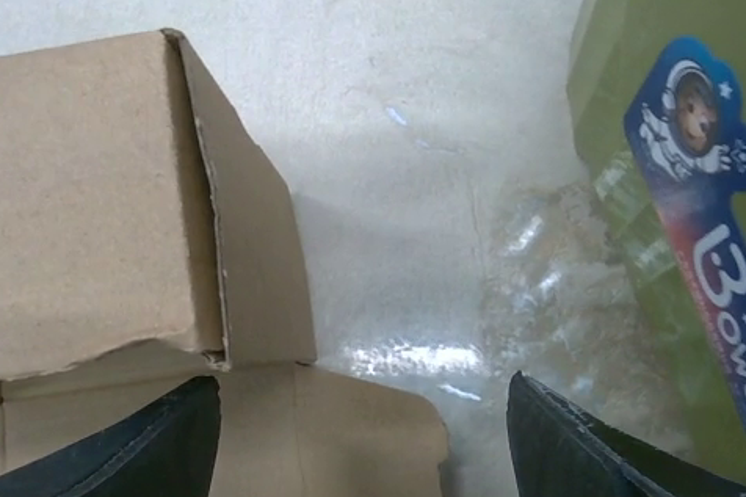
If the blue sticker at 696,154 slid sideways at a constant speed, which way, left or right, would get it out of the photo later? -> left
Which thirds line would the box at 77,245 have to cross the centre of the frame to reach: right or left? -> right
